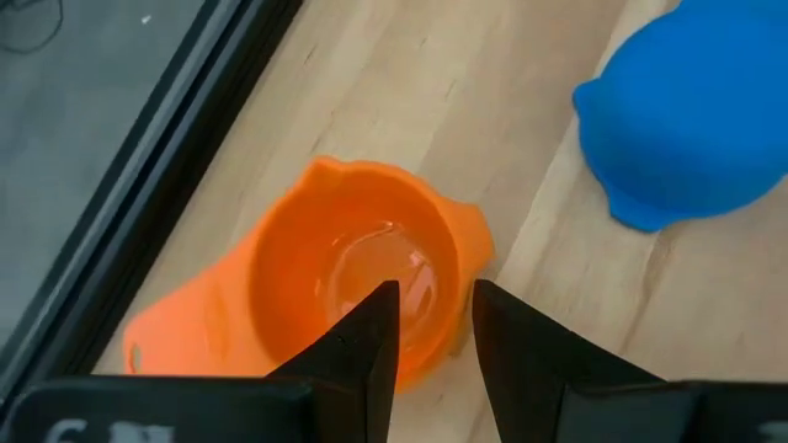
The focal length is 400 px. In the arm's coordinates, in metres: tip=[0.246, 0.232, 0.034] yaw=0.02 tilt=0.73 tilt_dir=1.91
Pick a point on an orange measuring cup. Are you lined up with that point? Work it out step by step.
Orange measuring cup: pixel (351, 283)
Spot straight below the gripper: (455, 312)
Error right in the picture ≈ -0.037 m
Error up in the picture ≈ 0.011 m
Picture right, in the arm's axes = (cos(yaw), sin(yaw)) = (cos(0.02), sin(0.02)) = (1.000, 0.020)
Picture up, in the arm's axes = (-sin(yaw), cos(yaw)) = (-0.020, 1.000)
Move = error right × picture right + error up × picture up = -0.037 × (1.000, 0.020) + 0.011 × (-0.020, 1.000) = (-0.037, 0.010) m
Target = tip + move = (0.246, 0.232) + (-0.037, 0.010) = (0.209, 0.242) m
Length of the move = √((-0.037)² + 0.010²) = 0.038 m
Lined up (within 0.02 m)? 0.038 ≥ 0.02, so no
